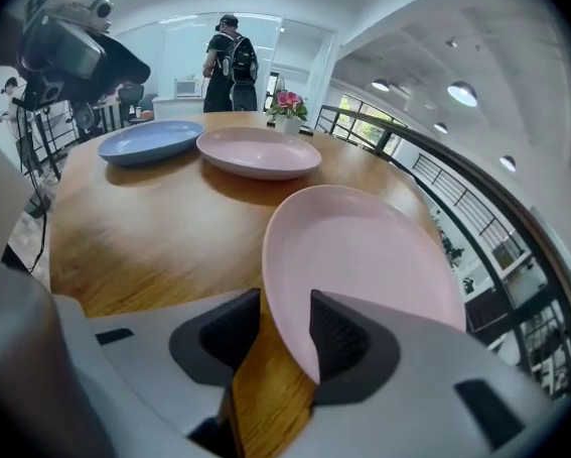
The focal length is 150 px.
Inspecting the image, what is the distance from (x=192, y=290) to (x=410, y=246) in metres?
0.260

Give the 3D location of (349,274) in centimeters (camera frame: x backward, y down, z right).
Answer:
(-14.3, 4.6, 6.4)

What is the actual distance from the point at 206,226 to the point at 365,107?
20.072 ft

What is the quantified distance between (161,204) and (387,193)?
45.5cm

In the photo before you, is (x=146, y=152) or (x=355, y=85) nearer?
(x=146, y=152)

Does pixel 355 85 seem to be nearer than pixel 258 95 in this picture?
No

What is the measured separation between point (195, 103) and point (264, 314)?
96.90 inches

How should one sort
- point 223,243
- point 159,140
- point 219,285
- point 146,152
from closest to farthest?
1. point 219,285
2. point 223,243
3. point 146,152
4. point 159,140

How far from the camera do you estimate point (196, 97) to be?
1399 mm

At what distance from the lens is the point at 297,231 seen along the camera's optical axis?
160mm

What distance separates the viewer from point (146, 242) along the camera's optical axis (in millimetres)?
120

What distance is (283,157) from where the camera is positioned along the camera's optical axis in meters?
0.304

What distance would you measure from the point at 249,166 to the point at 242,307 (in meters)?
0.175

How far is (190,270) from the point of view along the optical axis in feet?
0.384

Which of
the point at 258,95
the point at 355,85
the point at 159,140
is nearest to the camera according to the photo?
the point at 159,140

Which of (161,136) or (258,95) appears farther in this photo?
(258,95)

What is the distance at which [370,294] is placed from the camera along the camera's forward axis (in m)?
0.130

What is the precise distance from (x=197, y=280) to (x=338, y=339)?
111 millimetres

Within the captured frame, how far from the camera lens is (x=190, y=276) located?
4.48 inches

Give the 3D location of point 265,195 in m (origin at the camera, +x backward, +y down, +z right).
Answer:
(-0.212, -0.048, -0.029)

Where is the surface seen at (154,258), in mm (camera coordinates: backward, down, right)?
(-113, 29, -119)

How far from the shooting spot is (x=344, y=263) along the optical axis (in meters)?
0.151

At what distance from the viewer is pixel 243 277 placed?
0.125m
